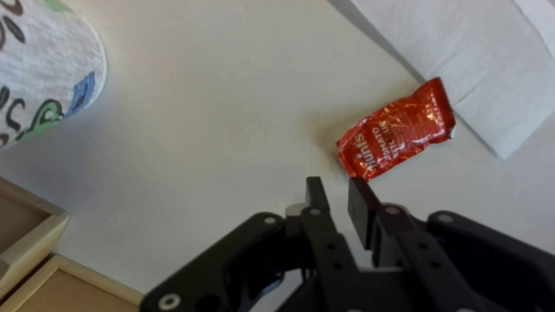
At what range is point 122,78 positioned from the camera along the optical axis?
0.570 feet

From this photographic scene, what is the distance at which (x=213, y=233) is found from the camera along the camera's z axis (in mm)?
204

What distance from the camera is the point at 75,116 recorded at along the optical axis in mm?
179

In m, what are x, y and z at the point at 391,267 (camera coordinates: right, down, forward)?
(0.038, 0.037, 0.108)

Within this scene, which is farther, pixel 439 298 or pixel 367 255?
pixel 367 255

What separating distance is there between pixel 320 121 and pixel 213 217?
0.293 feet

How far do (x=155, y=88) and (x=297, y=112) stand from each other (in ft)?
0.264

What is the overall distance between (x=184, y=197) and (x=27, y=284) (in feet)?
0.310

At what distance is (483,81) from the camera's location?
0.180 m

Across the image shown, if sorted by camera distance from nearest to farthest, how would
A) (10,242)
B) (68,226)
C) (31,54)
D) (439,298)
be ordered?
(439,298) → (31,54) → (10,242) → (68,226)

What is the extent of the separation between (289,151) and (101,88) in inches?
4.29

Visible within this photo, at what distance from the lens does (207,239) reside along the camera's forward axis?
0.672 ft

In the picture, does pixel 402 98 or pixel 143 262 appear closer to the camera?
pixel 402 98

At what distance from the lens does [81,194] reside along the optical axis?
19.3 cm

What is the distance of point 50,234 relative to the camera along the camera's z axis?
17.5 cm

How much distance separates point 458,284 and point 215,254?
0.068m

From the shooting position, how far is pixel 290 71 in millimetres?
176

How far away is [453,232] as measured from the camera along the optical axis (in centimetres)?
11.3

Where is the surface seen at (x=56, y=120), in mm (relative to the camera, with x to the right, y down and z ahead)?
(-96, -16, 138)

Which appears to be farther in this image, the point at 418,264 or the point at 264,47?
the point at 264,47

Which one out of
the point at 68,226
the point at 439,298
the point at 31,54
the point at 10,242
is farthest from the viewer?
the point at 68,226

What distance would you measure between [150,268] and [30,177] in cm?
9.0

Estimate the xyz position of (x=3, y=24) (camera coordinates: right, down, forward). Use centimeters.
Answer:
(-8.2, -4.0, 9.5)
